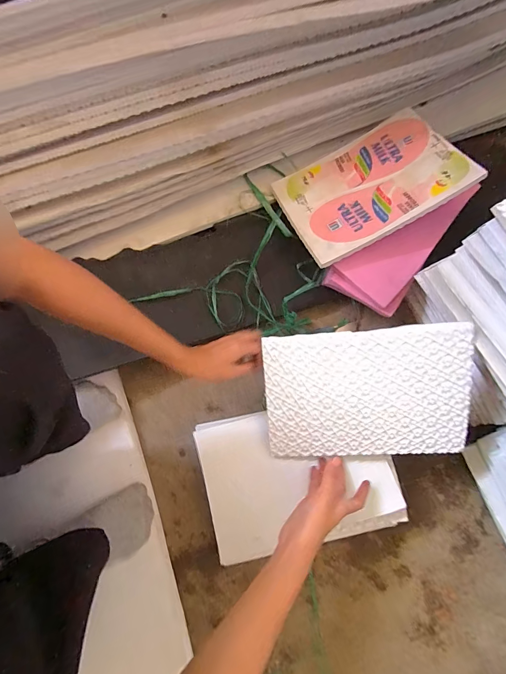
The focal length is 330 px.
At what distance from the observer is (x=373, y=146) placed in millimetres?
567

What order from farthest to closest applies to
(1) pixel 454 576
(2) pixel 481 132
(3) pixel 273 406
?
1. (2) pixel 481 132
2. (1) pixel 454 576
3. (3) pixel 273 406

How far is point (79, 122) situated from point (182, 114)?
15.7 cm

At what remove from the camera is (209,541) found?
1.749 feet

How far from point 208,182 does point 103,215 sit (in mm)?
187

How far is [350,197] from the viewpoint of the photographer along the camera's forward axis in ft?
1.812

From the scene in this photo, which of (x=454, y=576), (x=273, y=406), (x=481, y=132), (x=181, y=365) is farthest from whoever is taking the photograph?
(x=481, y=132)

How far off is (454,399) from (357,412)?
0.127 m

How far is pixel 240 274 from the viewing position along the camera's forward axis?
580 mm

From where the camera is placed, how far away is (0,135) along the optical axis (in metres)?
0.493

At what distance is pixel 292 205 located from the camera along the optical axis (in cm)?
56.6

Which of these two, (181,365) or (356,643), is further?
(356,643)

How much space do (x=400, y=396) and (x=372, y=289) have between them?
0.600 feet

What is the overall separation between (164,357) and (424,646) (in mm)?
587

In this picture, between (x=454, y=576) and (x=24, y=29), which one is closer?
(x=24, y=29)

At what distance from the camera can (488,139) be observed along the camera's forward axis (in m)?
0.673

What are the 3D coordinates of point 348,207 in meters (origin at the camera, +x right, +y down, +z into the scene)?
(0.158, -0.213, 0.546)

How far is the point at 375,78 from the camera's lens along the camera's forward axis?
21.02 inches

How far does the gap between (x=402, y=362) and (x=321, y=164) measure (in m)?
0.379

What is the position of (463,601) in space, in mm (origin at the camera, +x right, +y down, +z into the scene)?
(328, 412, 516)

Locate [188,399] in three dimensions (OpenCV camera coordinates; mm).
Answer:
(-112, 108, 575)

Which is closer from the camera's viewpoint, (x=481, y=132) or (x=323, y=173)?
(x=323, y=173)

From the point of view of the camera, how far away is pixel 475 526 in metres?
0.539
